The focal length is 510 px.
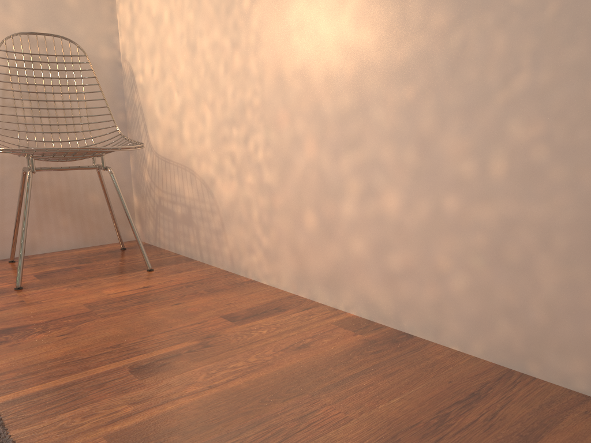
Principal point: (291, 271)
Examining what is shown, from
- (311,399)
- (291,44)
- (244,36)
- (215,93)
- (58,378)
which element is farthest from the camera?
(215,93)

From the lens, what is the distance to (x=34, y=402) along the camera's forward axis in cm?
99

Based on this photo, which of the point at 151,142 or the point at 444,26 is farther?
the point at 151,142

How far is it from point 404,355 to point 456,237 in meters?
0.30

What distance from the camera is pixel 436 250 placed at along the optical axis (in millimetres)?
1210

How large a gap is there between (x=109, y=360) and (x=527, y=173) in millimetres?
990

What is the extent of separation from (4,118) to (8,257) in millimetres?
571

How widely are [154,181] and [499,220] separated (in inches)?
63.7

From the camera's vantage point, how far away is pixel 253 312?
149cm

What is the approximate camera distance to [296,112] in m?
1.49

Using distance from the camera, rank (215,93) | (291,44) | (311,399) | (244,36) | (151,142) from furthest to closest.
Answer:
(151,142), (215,93), (244,36), (291,44), (311,399)

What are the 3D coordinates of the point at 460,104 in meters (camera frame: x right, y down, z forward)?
(0.36, -0.36, 1.10)

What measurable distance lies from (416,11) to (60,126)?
1.66m

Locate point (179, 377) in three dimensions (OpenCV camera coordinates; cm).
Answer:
(-24, 23, 109)

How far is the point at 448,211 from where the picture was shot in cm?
117

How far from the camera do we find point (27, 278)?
6.09 feet

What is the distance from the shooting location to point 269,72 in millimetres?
1552

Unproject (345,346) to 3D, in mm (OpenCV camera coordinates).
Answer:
(131, 184, 1244)

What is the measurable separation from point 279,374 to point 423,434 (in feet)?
1.13

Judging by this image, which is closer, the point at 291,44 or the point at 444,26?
the point at 444,26

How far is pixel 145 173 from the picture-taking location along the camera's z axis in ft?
7.63

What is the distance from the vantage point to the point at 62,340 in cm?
129

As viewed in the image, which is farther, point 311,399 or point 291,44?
point 291,44
